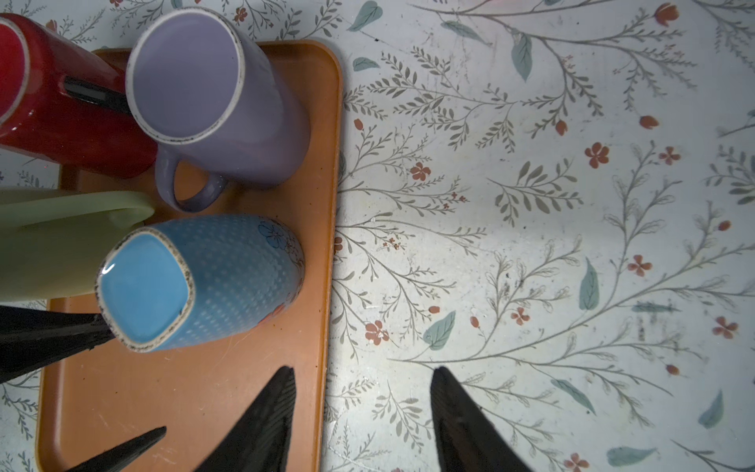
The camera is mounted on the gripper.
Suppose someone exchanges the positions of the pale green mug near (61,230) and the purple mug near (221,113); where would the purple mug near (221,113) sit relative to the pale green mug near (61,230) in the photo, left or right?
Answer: left
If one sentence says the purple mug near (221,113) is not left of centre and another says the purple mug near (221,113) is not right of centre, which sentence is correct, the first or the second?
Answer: the second
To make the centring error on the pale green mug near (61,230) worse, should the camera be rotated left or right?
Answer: right
